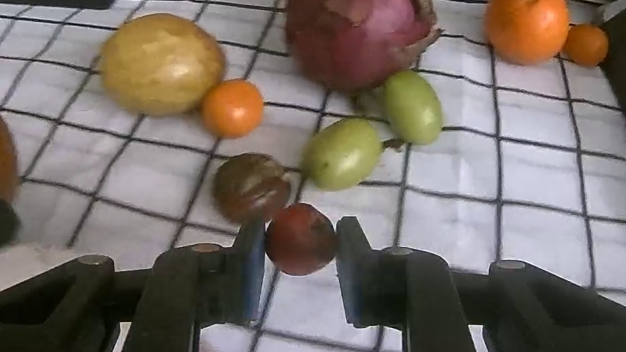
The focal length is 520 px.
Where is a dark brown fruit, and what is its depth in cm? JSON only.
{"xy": [300, 238], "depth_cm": 13.6}
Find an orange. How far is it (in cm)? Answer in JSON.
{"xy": [526, 25], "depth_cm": 26.7}
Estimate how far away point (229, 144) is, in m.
0.255
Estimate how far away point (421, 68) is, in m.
0.288
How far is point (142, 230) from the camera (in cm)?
22.1
